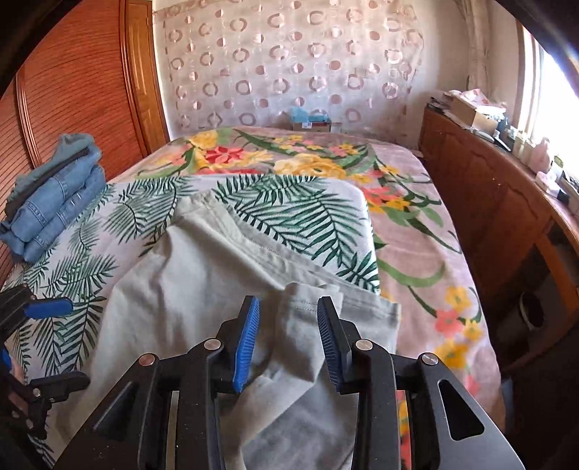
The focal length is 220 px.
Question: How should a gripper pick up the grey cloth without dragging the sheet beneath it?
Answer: Pinch a raised fold of the grey cloth and lift it gently straight up.

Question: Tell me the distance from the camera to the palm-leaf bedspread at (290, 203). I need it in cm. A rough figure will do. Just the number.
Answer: 28

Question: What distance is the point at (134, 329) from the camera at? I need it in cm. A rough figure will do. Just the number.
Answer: 15

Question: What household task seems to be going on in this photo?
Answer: Folding or straightening laundry

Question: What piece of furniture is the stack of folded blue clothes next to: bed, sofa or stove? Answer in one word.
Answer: Bed

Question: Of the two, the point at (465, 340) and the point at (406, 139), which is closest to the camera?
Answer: point at (465, 340)

